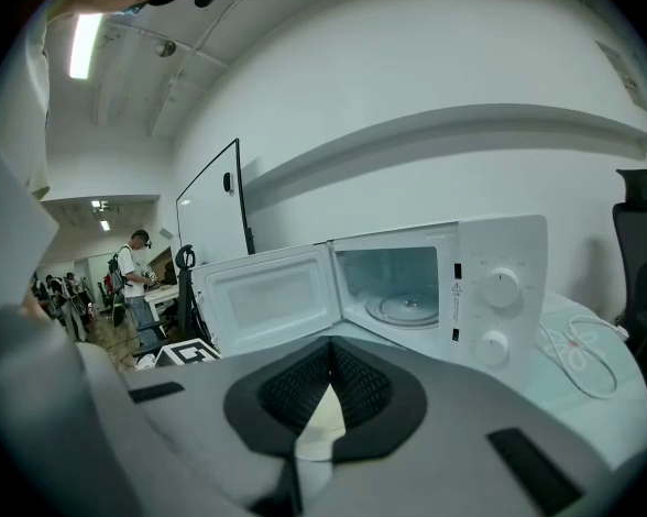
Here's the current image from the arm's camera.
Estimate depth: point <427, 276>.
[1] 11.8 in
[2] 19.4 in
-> 2
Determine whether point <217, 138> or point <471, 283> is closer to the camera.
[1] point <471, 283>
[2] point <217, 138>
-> 1
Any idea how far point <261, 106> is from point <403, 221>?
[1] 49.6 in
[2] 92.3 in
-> 1
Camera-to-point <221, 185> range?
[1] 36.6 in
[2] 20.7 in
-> 1
